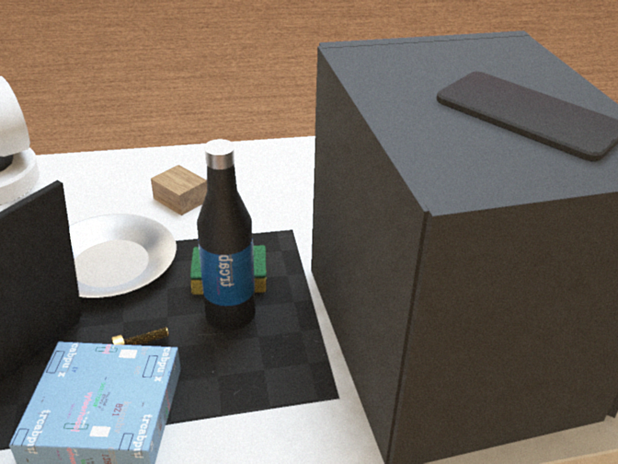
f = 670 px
does the camera sit more than 160cm from the plate seen at (120, 253)
Answer yes or no.

no

need distance the box seen at (98, 406) to pixel (87, 374)
In cm, please.

Measured point to point, the box seen at (98, 406) and pixel (87, 374) are 4.5cm apart.

How far from the camera would you say the bolt seen at (141, 338) is? In cm, please.

The distance from the camera to the bolt seen at (141, 338) is 77.0cm.

Where along the depth axis is the box seen at (98, 406), counting from the camera? In cm, please.

The distance from the camera to the box seen at (98, 406) is 66.9cm.

